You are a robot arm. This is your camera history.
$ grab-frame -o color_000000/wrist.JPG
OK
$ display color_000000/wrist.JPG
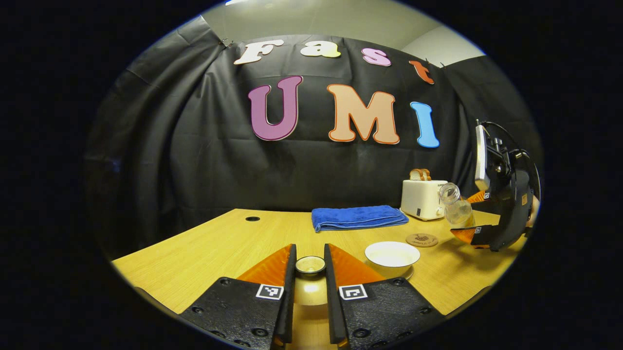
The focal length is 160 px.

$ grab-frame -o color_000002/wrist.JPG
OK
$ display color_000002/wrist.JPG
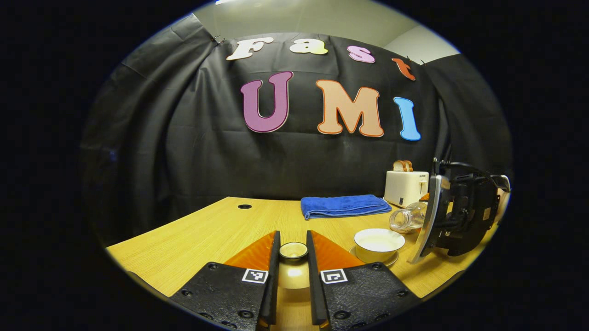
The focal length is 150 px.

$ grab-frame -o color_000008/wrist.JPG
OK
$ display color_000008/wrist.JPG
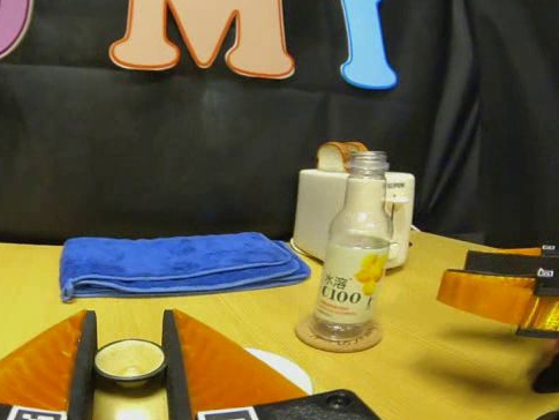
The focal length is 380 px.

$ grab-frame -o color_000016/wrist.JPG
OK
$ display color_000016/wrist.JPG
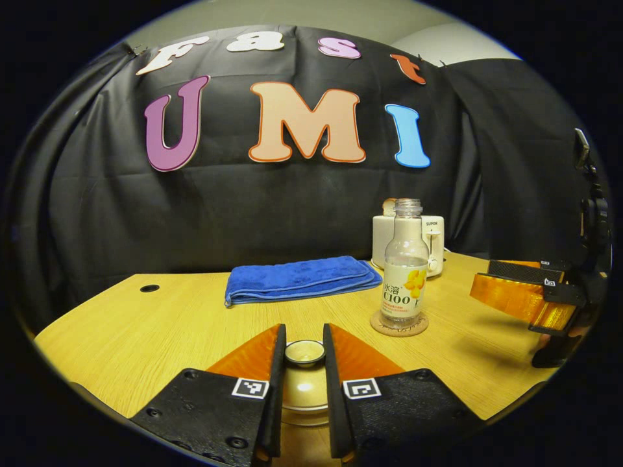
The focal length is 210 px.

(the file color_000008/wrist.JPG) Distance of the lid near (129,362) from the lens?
11.0 cm
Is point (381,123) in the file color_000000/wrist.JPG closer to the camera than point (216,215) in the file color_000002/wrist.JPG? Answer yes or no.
no
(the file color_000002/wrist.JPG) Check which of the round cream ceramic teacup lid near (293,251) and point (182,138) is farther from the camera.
point (182,138)
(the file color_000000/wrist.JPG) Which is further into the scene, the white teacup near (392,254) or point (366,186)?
point (366,186)
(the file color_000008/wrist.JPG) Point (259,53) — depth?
61.6 cm
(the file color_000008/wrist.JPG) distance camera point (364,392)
24.9 cm
